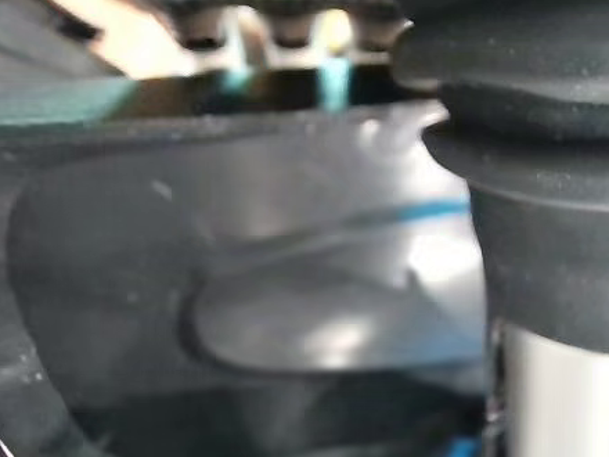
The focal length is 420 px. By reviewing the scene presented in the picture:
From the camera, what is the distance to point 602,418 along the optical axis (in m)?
0.083

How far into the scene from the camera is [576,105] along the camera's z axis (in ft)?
0.193

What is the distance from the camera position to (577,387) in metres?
0.082

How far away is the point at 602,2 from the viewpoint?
51 mm

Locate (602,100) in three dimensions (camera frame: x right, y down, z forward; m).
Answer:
(0.041, -0.017, 0.056)

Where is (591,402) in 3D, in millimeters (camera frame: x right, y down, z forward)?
(57, 35, 82)

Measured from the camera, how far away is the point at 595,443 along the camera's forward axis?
0.284 ft

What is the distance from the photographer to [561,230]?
68 millimetres

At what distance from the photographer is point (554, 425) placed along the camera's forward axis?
9.1 centimetres

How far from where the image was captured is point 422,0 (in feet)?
0.220

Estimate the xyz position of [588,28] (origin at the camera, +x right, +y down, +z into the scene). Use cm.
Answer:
(3.5, -2.5, 5.1)

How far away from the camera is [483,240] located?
0.084 metres
